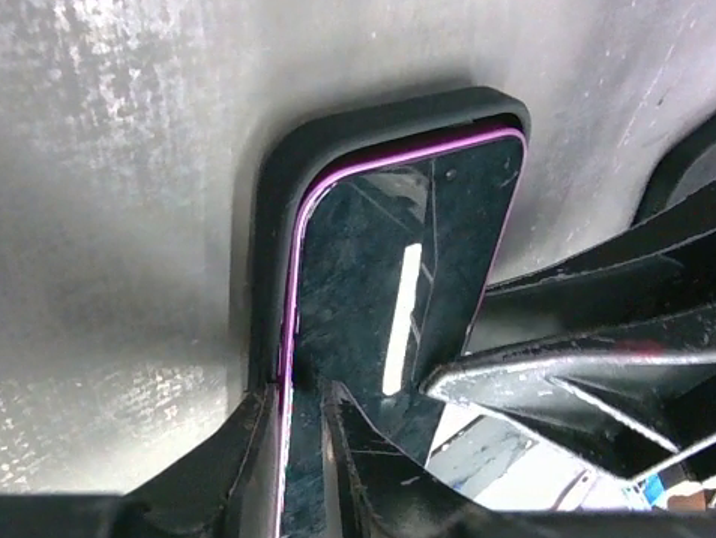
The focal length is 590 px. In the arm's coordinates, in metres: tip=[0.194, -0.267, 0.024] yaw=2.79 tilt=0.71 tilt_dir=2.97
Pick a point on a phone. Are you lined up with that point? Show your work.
Phone: at (394, 226)
Where the gripper would land if lowered vertically: (291, 391)
Error right in the image ≈ 0.028 m
Error up in the image ≈ 0.039 m
Image right, in the arm's axes = (cos(yaw), sin(yaw)) = (cos(2.79), sin(2.79)) = (-0.939, 0.344)
Image up, in the arm's axes = (-sin(yaw), cos(yaw)) = (-0.344, -0.939)
Move = error right * image right + error up * image up = 0.028 * (-0.939, 0.344) + 0.039 * (-0.344, -0.939) = (-0.040, -0.027) m
Goal = tip + move = (0.194, -0.267) + (-0.040, -0.027) = (0.154, -0.294) m
Distance to move = sqrt((-0.040)^2 + (-0.027)^2) = 0.048 m
Lined up (within 0.02 m)? 0.048 >= 0.02, so no
